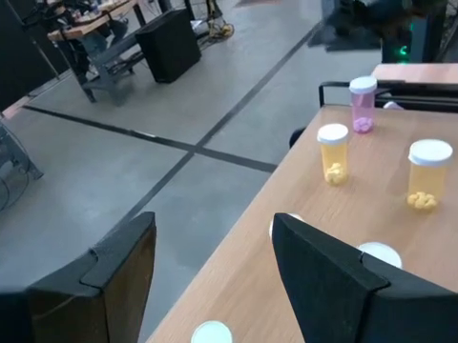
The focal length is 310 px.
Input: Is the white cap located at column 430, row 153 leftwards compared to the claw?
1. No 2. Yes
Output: 1
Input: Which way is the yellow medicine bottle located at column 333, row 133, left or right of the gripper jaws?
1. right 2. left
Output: 1
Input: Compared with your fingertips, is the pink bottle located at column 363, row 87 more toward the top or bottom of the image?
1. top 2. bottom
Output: 1
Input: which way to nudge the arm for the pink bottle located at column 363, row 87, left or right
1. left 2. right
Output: 2
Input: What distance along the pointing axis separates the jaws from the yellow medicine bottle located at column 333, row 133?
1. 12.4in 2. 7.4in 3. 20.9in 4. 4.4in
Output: 2
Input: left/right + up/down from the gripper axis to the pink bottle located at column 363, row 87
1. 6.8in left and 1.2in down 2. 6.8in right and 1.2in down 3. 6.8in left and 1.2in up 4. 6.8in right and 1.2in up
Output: 4
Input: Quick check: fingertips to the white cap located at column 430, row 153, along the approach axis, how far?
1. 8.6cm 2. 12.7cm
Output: 2
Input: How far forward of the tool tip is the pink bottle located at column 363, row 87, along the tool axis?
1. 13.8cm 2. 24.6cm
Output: 2
